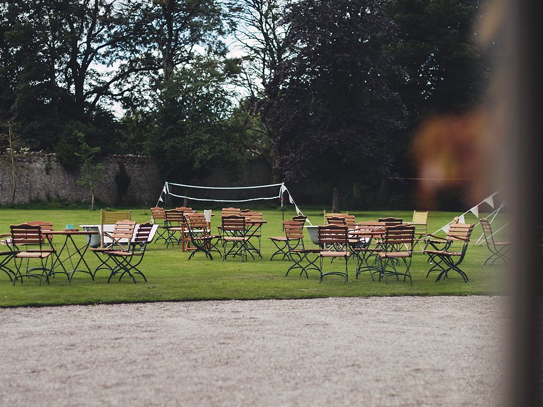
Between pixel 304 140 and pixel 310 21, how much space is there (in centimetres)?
519

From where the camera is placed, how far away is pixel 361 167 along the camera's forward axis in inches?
1354

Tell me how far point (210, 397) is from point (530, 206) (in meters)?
4.39

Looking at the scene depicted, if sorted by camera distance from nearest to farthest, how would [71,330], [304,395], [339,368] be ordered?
[304,395] < [339,368] < [71,330]

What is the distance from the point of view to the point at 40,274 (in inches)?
454

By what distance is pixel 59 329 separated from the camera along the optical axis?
292 inches

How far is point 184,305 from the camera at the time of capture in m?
9.17

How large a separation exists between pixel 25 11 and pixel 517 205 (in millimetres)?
41087

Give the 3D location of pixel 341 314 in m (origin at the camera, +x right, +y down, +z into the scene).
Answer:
(0.81, 1.28, 8.71)

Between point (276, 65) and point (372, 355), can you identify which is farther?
point (276, 65)

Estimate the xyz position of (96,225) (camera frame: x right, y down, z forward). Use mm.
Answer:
(-3771, 480, 16026)

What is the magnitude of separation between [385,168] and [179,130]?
34.0 ft

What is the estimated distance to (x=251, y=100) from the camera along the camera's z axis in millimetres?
38742

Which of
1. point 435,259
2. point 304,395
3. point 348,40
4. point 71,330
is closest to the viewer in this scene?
point 304,395

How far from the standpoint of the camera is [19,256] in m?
11.1

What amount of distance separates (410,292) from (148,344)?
504 cm

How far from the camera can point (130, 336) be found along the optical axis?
23.3ft

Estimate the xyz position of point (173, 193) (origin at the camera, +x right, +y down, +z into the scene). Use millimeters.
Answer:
(-4966, -530, 37948)

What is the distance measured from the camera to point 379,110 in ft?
111

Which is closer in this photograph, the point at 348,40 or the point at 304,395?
the point at 304,395

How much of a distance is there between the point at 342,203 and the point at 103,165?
12.2 meters

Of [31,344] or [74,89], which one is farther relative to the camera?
[74,89]

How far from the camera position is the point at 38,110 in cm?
3922
